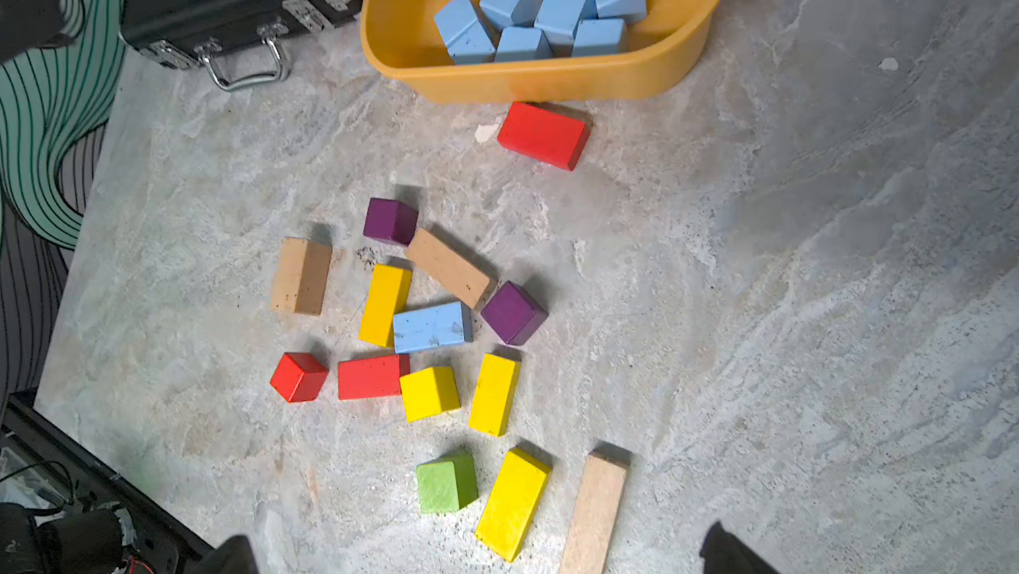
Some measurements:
Q: In image coordinates, must the green cube at (446, 476) move up or down to reach the yellow bar at (388, 294)?
A: Up.
Q: is the green cube at (446, 476) less than 20mm across
Return a boolean.
A: False
Q: Is the purple cube at (509, 313) narrow enough to grasp if the fingers open to 60mm? Return a boolean.
A: True
Q: the move from the green cube at (446, 476) to the purple cube at (509, 313) in camera left/right, up/down, forward/back? Answer in mm. A rough figure will do.
A: Right by 42mm, up by 103mm and back by 6mm.
